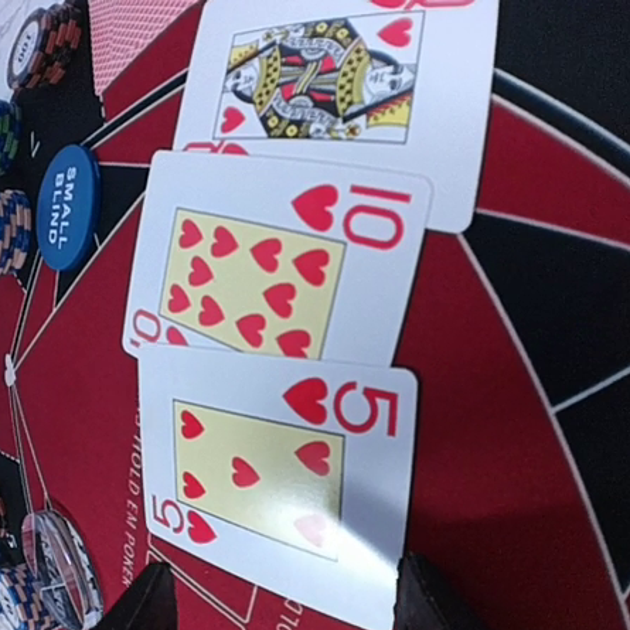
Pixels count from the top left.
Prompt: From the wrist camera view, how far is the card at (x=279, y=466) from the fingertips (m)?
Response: 0.03 meters.

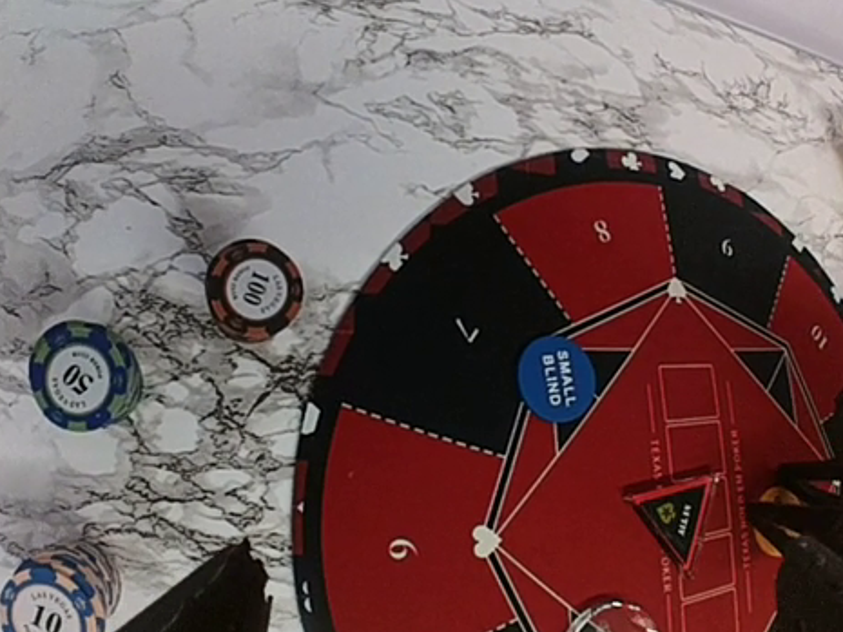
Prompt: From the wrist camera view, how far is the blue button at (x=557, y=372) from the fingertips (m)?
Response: 0.24 meters.

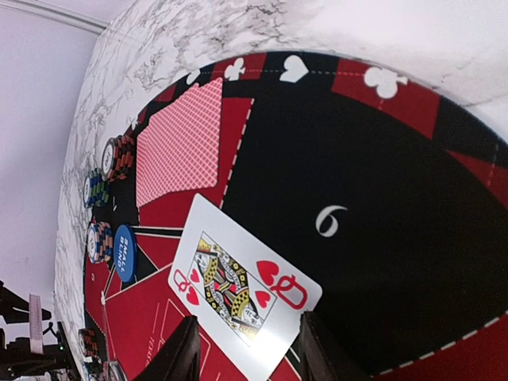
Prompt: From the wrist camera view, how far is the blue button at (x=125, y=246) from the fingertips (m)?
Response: 0.15 meters.

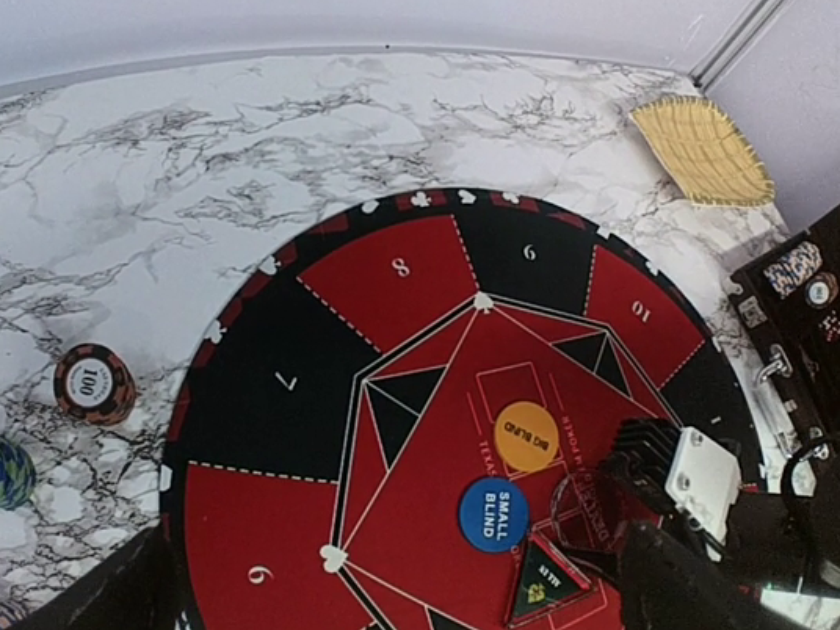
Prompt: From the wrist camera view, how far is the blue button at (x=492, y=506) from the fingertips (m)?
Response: 0.24 meters.

